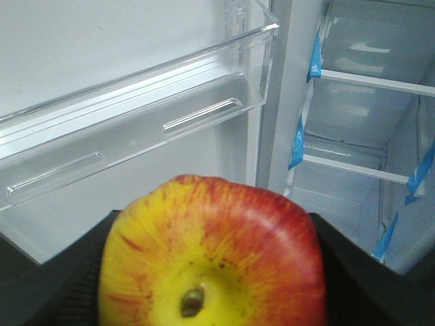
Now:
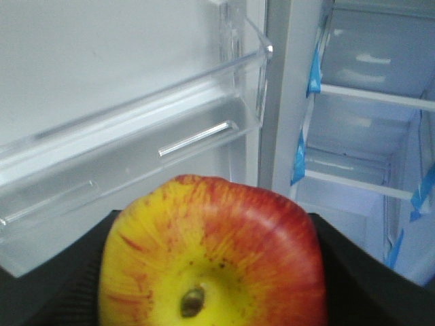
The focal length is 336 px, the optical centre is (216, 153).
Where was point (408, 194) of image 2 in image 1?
[404, 178]
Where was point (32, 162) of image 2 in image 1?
[38, 133]
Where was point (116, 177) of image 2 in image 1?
[121, 150]
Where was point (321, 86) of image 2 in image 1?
[322, 71]
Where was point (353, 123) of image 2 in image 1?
[352, 110]
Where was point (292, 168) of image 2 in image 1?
[291, 153]
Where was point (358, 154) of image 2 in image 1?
[355, 141]
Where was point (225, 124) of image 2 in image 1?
[229, 101]
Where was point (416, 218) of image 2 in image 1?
[411, 201]
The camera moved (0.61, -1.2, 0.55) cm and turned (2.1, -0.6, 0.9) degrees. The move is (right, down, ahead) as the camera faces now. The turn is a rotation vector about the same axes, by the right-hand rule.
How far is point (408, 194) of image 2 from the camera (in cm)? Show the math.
Match in image 1: (404, 178)
Lens distortion: small
Without the rotation = (404, 178) rotated by (-2.1, 0.6, -0.9) degrees = (410, 188)
Disparity in y = 188 − 194 = -6 px, too small to triangulate
Depth by eye ≈ 80.5 cm
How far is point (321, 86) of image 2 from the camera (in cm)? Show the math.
Match in image 1: (322, 71)
Lens distortion: small
Without the rotation = (322, 71) rotated by (-2.1, 0.6, -0.9) degrees = (324, 82)
Disparity in y = 82 − 86 = -4 px, too small to triangulate
Depth by eye ≈ 63.4 cm
